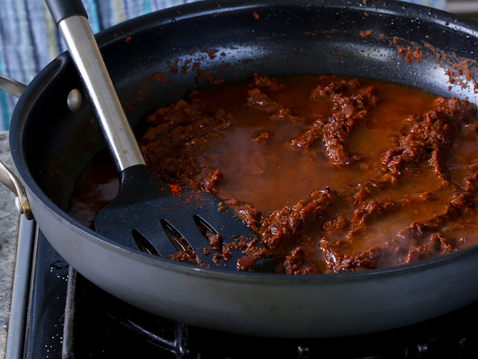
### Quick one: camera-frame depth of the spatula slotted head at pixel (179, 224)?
552 millimetres.

